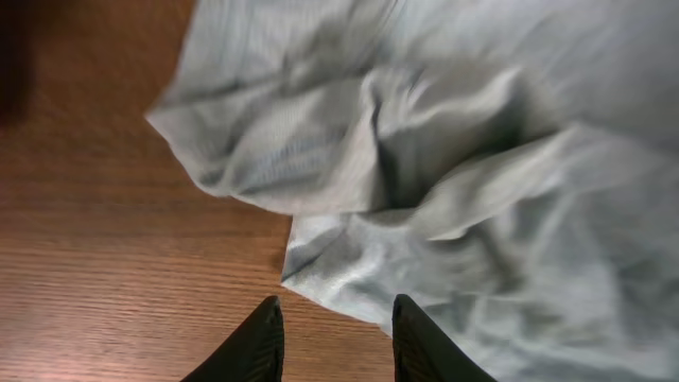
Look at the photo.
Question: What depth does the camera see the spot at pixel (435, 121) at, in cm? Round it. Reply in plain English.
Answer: 15 centimeters or so.

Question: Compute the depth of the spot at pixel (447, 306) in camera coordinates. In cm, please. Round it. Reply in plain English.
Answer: Its depth is about 15 centimeters.

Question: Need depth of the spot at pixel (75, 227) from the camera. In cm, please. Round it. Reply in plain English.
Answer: About 14 centimeters.

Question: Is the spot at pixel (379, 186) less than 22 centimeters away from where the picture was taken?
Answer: Yes

